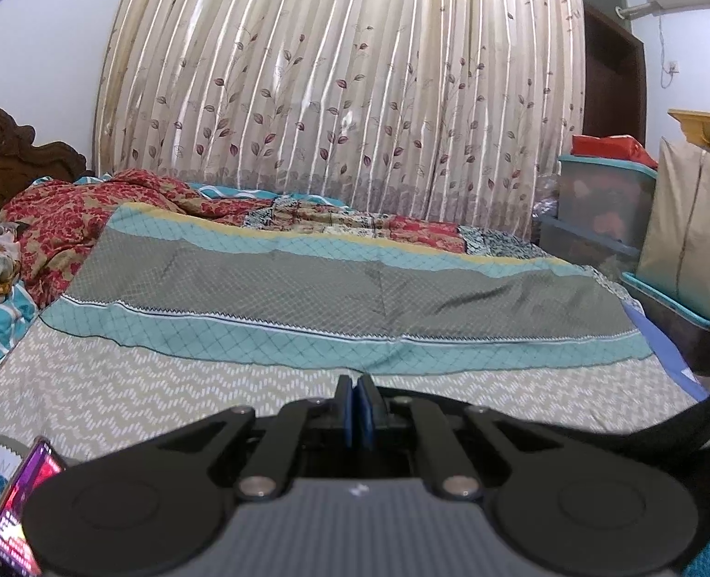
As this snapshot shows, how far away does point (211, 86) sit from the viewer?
3.656 ft

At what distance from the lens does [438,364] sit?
592mm

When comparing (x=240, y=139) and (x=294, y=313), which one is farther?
(x=240, y=139)

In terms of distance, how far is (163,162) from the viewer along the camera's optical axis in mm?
1186

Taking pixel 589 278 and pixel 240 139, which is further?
pixel 240 139

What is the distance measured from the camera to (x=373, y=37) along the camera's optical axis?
3.689 ft

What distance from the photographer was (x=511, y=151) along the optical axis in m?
1.344

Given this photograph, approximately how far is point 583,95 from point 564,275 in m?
1.268

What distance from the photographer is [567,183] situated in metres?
1.274

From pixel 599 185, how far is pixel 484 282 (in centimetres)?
83.2

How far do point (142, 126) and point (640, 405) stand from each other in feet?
5.908

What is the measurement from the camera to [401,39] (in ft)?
3.736

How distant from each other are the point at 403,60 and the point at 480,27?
1.414 ft

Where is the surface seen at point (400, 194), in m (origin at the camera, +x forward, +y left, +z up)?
(1.380, -0.186, 0.387)

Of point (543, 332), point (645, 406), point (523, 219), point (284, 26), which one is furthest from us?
point (523, 219)

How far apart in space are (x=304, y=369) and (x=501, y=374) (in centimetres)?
34.5

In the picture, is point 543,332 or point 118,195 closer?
point 543,332

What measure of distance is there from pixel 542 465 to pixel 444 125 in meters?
1.456

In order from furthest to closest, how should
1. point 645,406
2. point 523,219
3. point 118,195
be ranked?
point 523,219 > point 118,195 > point 645,406

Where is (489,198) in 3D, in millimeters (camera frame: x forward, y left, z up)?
(1424, -595, 407)

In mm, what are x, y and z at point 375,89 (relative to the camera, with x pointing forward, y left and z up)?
(1205, -79, 792)

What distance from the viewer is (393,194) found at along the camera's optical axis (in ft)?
4.515

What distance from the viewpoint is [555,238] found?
127.9 cm
